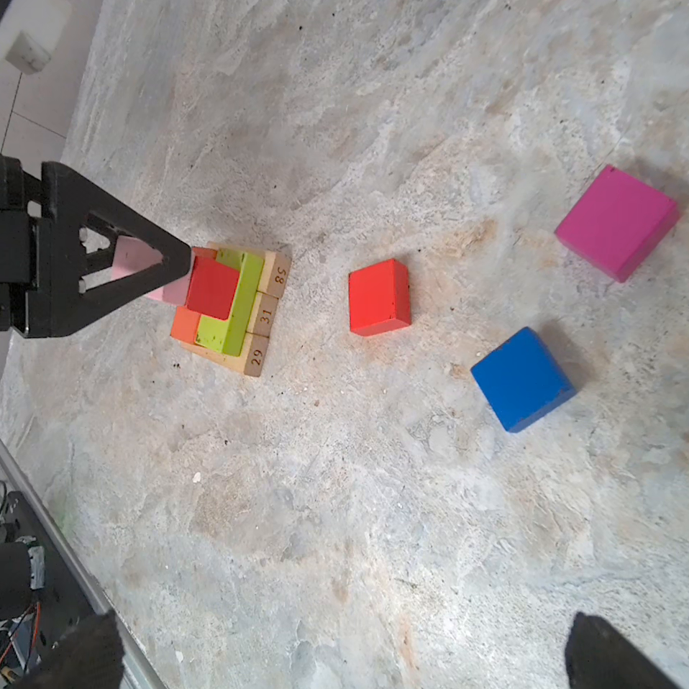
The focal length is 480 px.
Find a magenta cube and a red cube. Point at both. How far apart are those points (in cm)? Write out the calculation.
Magenta cube: at (621, 216), depth ≈ 18.1 cm
Red cube: at (377, 288), depth ≈ 24.7 cm
Offset across the image ≈ 8.8 cm
Depth offset = 24.7 - 18.1 = 6.6 cm
Straight-line distance = sqrt(offset across the image^2 + depth offset^2) = sqrt(8.8^2 + 6.6^2) = 11.0 cm
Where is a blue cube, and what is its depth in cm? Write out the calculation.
Position in the image: (526, 386)
Opposite edges: (489, 402), (553, 358)
Span in the image = sqrt((553 - 489)^2 + (402 - 358)^2) = 78 px
Physical span ≈ 3.0 cm
Distance from the camera = focal length * physical span / span in the image = 480 * 3.0 / 78 = 18.5 cm
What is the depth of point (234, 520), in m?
0.31
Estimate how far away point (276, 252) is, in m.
0.30
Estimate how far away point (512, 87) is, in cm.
23.0
